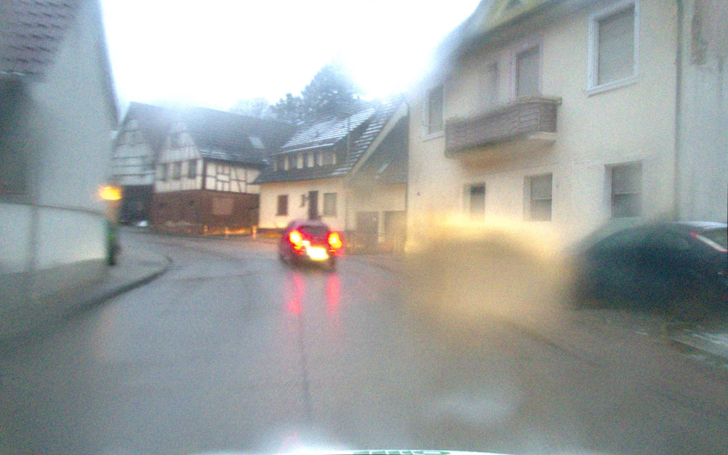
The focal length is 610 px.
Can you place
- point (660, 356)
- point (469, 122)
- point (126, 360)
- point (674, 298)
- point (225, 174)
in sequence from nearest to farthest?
point (126, 360) < point (660, 356) < point (674, 298) < point (469, 122) < point (225, 174)

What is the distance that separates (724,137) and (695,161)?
3.28 ft

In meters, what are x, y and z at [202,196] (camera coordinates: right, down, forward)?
(-11.64, -1.78, 42.50)

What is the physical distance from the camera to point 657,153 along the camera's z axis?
1294 centimetres

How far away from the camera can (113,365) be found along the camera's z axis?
20.9 ft

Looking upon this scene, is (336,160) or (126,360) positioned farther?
(336,160)

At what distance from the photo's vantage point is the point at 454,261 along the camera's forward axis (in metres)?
20.1

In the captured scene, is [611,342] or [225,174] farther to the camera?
[225,174]

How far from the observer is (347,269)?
1990 centimetres

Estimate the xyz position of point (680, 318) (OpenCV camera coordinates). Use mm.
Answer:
(4885, 1418, 9632)

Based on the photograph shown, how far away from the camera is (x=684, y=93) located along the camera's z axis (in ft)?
40.6

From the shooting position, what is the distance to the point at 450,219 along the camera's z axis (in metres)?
20.5

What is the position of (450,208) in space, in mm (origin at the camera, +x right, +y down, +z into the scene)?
(2678, -479, 20455)

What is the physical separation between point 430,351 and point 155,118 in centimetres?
5454

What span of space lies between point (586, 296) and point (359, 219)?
2348 centimetres

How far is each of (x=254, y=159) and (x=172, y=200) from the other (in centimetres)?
663

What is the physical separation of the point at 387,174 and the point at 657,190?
20.7 metres

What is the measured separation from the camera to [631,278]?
10408 millimetres

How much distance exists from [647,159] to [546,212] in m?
3.99

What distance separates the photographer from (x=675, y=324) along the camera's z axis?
8.48m

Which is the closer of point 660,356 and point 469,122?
point 660,356

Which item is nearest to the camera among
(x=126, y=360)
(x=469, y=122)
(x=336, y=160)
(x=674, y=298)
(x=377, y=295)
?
(x=126, y=360)

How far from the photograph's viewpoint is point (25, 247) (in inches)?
384
